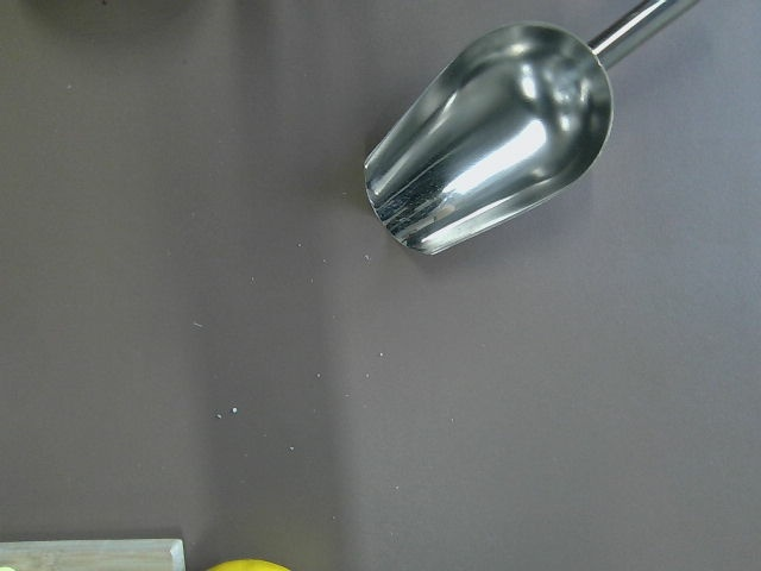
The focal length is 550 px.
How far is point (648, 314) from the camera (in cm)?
34.3
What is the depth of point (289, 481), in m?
0.359
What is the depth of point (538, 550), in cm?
35.3
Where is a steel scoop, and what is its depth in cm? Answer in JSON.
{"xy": [494, 136], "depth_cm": 31.3}
